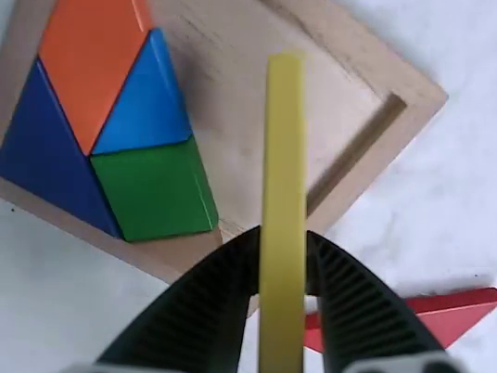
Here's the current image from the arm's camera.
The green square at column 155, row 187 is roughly 1.5 inches across.
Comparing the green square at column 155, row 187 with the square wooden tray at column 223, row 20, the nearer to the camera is the square wooden tray.
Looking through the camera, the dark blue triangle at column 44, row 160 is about 5.9 inches away.
